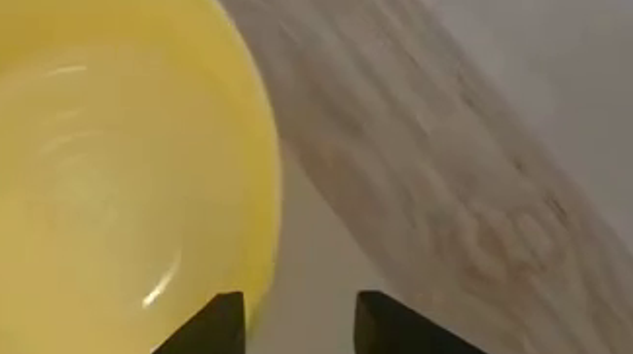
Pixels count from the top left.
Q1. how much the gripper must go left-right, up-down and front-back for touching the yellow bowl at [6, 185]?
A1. Left by 0.069 m, up by 0.009 m and forward by 0.051 m.

